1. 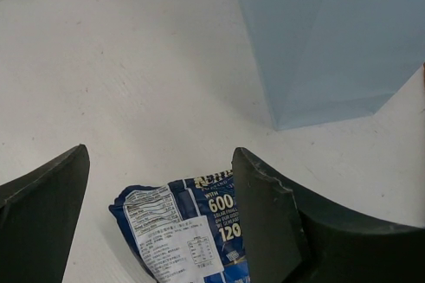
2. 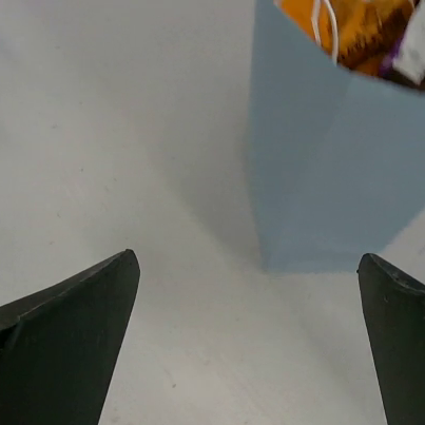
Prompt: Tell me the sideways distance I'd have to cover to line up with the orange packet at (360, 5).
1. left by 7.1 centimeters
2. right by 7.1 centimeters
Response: 2. right by 7.1 centimeters

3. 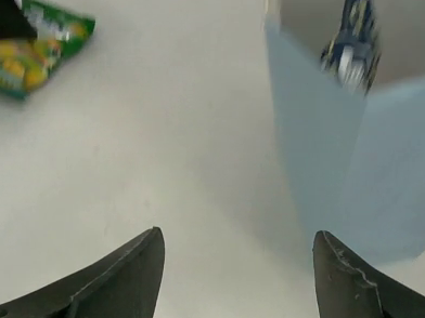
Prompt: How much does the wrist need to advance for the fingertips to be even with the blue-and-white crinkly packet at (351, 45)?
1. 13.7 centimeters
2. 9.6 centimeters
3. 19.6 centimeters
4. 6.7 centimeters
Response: 3. 19.6 centimeters

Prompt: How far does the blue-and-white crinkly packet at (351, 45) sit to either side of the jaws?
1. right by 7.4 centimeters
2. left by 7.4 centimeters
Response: 1. right by 7.4 centimeters

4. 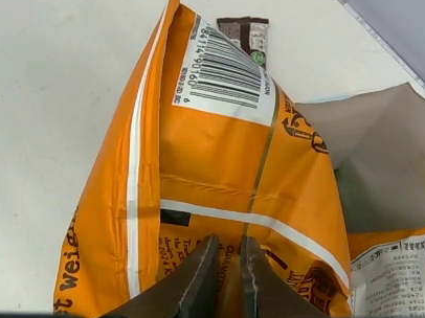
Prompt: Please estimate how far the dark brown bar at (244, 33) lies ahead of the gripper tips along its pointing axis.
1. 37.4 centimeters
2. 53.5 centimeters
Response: 1. 37.4 centimeters

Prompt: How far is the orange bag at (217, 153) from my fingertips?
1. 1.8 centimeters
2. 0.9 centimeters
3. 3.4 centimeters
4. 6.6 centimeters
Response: 3. 3.4 centimeters

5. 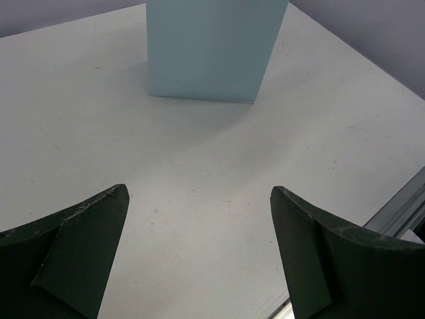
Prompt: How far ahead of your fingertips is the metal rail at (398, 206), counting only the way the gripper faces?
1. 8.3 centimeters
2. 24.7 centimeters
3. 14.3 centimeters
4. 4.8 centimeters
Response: 3. 14.3 centimeters

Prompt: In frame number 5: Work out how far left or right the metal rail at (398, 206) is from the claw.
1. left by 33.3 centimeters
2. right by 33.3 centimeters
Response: 2. right by 33.3 centimeters

